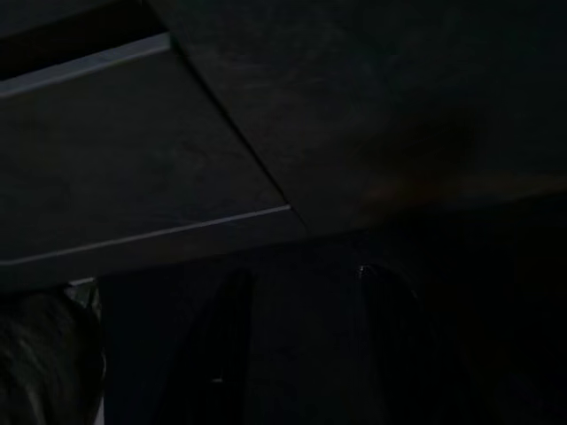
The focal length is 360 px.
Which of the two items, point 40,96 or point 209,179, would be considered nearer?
point 40,96

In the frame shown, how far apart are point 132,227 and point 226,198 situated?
0.349ft

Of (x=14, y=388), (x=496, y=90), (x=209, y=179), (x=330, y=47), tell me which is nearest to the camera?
(x=330, y=47)

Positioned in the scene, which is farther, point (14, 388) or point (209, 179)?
point (14, 388)

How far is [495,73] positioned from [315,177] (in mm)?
130

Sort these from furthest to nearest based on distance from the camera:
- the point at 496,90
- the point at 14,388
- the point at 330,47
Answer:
the point at 14,388 > the point at 496,90 > the point at 330,47

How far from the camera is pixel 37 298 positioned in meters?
0.683

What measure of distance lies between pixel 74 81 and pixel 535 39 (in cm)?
17.9

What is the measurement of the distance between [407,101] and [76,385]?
2.505 ft

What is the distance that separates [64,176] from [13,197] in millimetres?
51

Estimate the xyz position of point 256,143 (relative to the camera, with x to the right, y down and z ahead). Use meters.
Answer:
(-0.018, -0.038, 0.201)

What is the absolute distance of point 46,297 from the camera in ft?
2.282

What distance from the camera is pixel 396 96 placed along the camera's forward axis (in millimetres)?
169

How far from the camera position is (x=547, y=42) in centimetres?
14.5

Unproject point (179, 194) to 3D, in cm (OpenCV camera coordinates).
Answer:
(-7.9, -1.3, 26.0)

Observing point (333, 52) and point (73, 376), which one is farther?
point (73, 376)

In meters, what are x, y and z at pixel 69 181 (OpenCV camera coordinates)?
(-0.132, -0.019, 0.215)

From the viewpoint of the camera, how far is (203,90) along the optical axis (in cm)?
14.8

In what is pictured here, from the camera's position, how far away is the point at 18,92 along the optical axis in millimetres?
136

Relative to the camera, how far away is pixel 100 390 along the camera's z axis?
2.329 ft

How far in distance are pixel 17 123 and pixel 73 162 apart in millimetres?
41

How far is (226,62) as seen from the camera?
13.4 centimetres

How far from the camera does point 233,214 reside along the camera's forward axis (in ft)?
1.079
